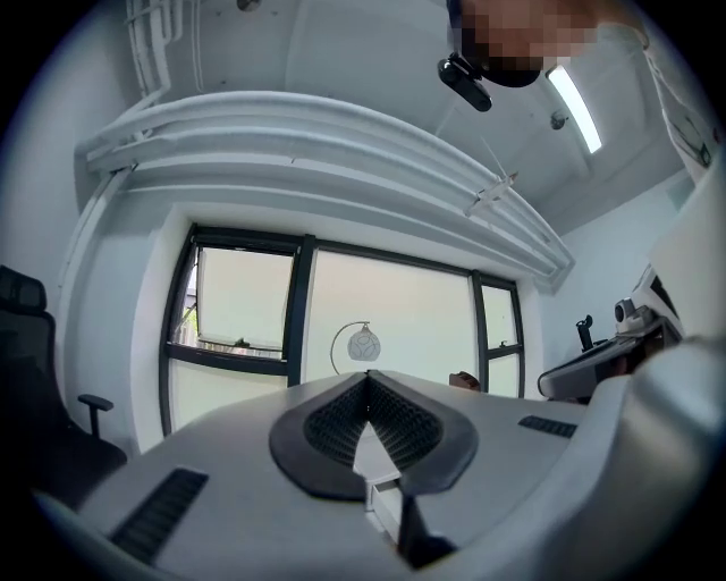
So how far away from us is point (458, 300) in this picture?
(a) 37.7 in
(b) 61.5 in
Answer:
b
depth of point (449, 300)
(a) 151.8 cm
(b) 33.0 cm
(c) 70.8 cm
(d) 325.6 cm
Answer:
a
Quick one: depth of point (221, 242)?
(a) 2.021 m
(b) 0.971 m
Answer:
b
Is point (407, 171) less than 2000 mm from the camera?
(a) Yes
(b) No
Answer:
a
